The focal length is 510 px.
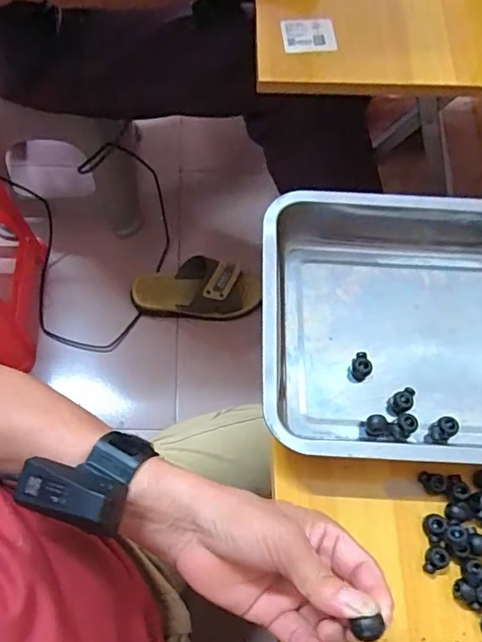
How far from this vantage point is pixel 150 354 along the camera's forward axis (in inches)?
38.70

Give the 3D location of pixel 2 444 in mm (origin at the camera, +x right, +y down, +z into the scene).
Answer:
(-166, 87, 331)

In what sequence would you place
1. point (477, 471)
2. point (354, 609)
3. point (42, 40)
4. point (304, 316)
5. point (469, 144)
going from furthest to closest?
point (469, 144) > point (42, 40) > point (304, 316) > point (477, 471) > point (354, 609)

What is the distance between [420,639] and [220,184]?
102.8cm

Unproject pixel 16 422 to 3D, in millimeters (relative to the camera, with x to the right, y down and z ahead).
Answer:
(-155, 72, 333)

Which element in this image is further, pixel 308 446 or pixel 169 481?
pixel 308 446

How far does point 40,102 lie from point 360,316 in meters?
0.615

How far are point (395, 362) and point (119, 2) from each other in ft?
1.641

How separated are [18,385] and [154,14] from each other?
1.682 ft

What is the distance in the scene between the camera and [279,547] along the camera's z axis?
10.86 inches

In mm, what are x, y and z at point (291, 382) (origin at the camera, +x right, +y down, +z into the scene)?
(43, 60, 457)

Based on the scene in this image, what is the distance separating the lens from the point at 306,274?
51.4 centimetres

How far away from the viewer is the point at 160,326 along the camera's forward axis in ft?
3.300

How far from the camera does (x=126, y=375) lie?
3.152 feet

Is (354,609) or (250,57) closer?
(354,609)

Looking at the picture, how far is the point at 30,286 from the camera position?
1015mm

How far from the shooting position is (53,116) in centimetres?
84.4

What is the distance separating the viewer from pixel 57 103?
0.819 m

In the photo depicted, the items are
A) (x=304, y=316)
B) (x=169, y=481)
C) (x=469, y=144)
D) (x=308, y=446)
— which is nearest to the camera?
(x=169, y=481)

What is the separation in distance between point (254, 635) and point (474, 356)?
0.583 m

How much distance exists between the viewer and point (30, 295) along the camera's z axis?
101.7 centimetres

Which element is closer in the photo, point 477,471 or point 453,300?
point 477,471

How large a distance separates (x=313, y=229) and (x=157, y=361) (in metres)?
0.546
